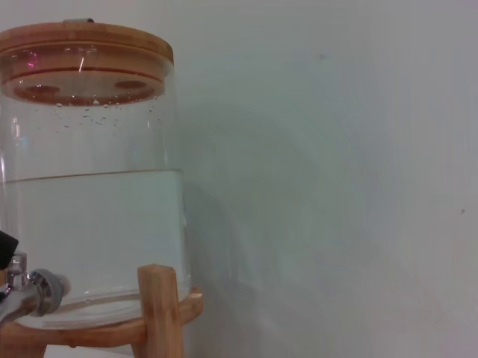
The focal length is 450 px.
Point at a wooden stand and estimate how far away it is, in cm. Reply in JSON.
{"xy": [153, 335], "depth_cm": 32.8}
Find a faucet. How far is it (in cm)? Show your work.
Pixel: (33, 294)
Opposite edges: (6, 279), (65, 279)
Apparent span = 65 - 6 = 59 px
True span: about 4.0 cm
Distance from the camera = focal length * true span / apparent span = 450 * 4.0 / 59 = 30.5 cm
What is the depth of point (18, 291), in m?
0.31
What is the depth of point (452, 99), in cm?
37.7
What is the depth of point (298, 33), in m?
0.44
